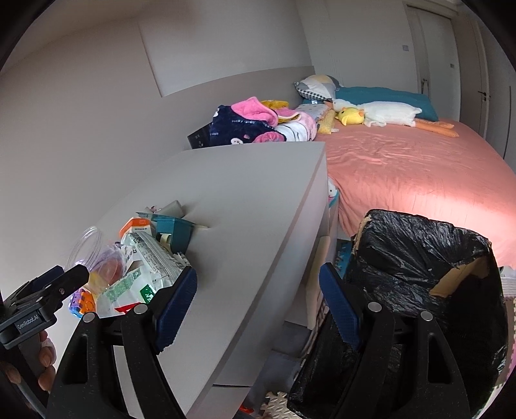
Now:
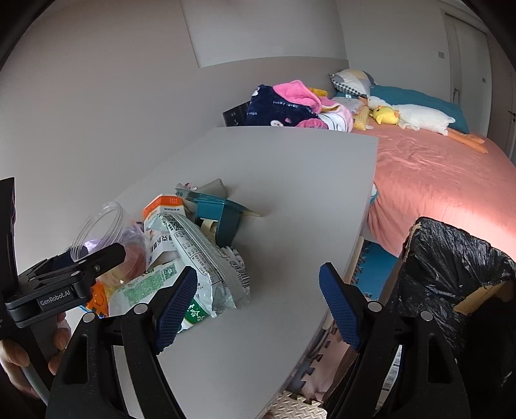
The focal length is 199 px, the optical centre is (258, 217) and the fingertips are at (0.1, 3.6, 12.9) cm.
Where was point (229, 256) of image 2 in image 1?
[176, 259]
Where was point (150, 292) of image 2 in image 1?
[123, 291]
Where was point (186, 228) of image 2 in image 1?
[146, 241]
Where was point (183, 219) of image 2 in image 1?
[145, 235]
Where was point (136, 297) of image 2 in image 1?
[115, 296]
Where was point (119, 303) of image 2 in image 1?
[103, 302]
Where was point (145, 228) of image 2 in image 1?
[121, 246]
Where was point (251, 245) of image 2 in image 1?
[198, 251]
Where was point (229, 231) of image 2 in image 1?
[182, 241]
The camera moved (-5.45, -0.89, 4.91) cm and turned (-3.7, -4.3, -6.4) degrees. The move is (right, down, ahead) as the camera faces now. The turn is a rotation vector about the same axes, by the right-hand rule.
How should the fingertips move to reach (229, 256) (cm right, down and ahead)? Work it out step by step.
Match in image 1: (176, 259)
Lens distortion: too large to triangulate
Estimated depth ≈ 16.3 cm
Right of the camera = (x − centre x) × depth ÷ focal length = (229 − 258) × 16.3 ÷ 199 = -2.4 cm
Down from the camera = (y − centre y) × depth ÷ focal length = (256 − 217) × 16.3 ÷ 199 = 3.2 cm
Offset = (right, down, depth) − fingertips = (-2.4, 3.2, 16.3) − (0.1, 3.6, 12.9) = (-2.5, -0.4, 3.4) cm
Between the fingers? no
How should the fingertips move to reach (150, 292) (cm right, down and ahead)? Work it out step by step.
Match in image 1: (123, 291)
Lens distortion: too large to triangulate
Estimated depth ≈ 14.3 cm
Right of the camera ≈ -9.2 cm
Down from the camera ≈ 6.4 cm
Offset = (right, down, depth) − fingertips = (-9.2, 6.4, 14.3) − (0.1, 3.6, 12.9) = (-9.3, 2.8, 1.4) cm
Between the fingers? no
